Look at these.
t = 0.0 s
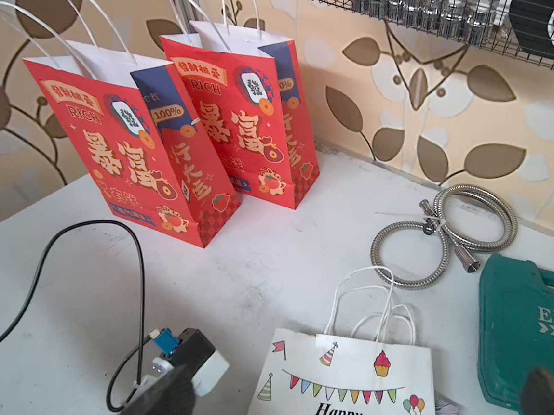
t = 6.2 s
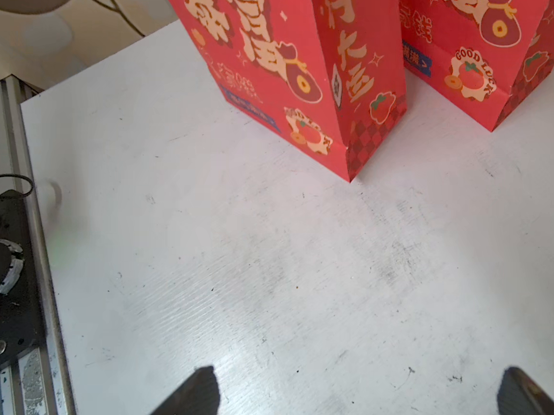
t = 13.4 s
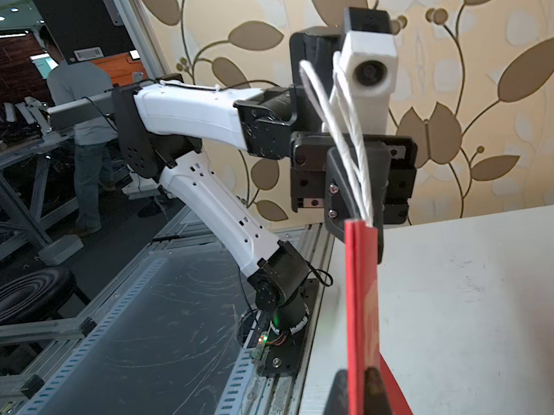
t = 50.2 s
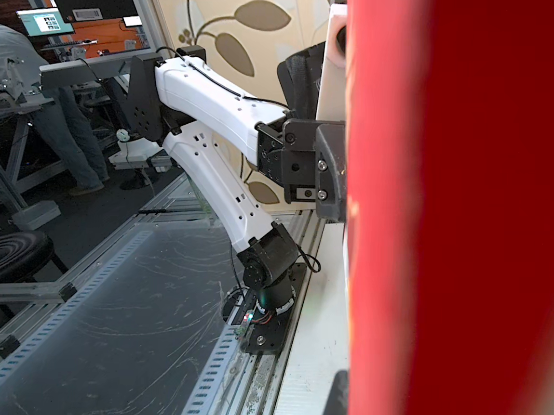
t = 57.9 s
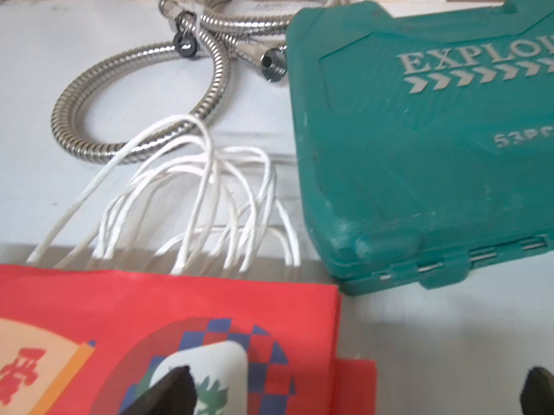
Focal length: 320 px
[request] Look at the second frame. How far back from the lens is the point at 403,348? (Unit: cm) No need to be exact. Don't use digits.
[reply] Twenty-seven centimetres.
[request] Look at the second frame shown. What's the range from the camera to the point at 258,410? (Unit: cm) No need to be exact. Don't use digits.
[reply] Thirty centimetres.
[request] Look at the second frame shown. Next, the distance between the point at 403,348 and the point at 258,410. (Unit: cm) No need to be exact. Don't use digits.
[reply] Fourteen centimetres.
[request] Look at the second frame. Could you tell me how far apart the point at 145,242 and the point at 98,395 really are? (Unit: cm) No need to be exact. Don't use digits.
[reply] Fourteen centimetres.
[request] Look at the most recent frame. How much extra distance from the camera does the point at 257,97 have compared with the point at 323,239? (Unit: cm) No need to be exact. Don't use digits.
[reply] Twelve centimetres.
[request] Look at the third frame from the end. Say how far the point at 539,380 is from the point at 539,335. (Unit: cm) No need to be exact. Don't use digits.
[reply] Seven centimetres.
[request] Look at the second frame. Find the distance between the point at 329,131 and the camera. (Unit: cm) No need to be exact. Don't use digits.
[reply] Thirty centimetres.
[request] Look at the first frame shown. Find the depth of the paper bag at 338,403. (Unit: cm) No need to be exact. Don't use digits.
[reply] Thirty-seven centimetres.
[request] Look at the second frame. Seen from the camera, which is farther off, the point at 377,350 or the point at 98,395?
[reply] The point at 98,395.
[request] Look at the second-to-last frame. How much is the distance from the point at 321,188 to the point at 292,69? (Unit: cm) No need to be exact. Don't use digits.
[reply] Eleven centimetres.
